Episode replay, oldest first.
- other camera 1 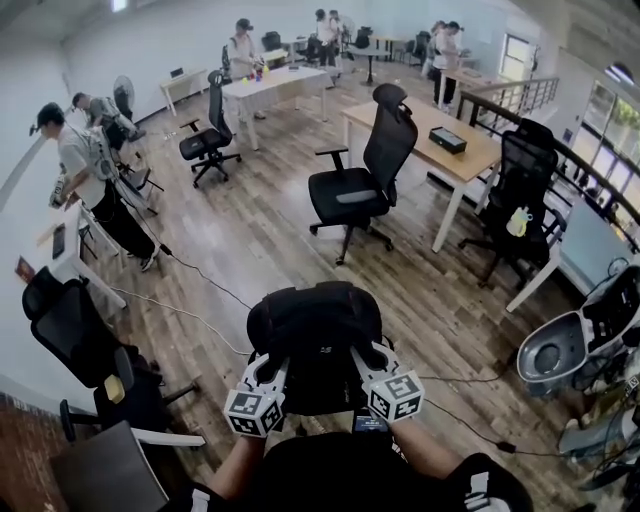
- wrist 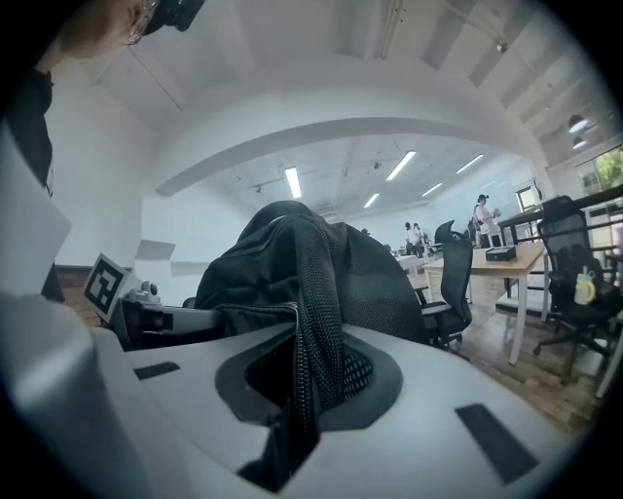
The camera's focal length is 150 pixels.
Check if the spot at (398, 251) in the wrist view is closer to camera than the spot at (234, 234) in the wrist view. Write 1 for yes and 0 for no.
0
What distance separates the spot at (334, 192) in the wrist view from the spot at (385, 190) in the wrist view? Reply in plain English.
It's about 10.1ft.
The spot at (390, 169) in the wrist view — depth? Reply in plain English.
Close to 15.0ft.
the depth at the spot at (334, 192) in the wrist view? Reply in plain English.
17.0ft.
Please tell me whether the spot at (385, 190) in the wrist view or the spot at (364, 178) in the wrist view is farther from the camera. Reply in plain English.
The spot at (385, 190) in the wrist view is more distant.
